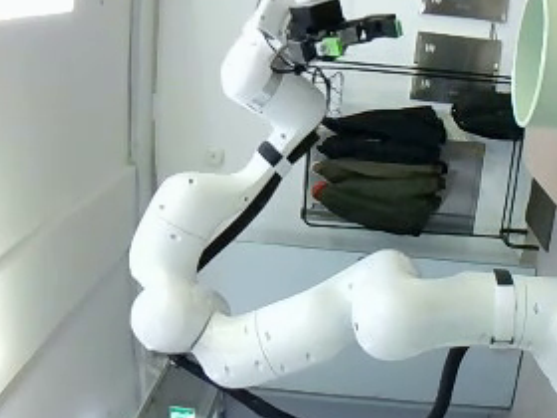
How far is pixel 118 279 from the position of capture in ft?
15.703

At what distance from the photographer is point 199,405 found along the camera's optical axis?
16.422ft

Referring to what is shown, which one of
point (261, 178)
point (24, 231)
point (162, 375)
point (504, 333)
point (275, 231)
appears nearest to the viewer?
point (504, 333)

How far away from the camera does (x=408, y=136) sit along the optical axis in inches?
162.03

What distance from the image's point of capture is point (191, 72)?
15.435ft

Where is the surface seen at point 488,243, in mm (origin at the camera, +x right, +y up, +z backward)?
(1275, -208, -4265)

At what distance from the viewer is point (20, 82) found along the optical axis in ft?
10.330

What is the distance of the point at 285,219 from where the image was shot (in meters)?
4.589

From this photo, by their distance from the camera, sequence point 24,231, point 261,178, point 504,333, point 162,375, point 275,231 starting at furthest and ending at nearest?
point 162,375 > point 275,231 > point 24,231 > point 261,178 > point 504,333

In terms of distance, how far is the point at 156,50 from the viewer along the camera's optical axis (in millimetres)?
4734

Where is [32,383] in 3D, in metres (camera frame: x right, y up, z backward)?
(-1.271, -0.856, -3.470)

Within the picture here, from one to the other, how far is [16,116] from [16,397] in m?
1.324

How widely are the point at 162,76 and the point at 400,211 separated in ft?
6.076

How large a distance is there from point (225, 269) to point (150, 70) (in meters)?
1.404

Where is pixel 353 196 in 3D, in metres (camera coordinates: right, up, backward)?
(0.424, 0.075, -4.111)

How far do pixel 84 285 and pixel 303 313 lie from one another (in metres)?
3.212

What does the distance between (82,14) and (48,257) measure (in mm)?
1302

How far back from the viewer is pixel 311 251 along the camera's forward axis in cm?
444.3

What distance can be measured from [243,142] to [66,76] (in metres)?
1.412

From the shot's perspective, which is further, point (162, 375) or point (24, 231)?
point (162, 375)

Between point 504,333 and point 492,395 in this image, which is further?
point 492,395

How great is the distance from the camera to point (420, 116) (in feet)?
13.565
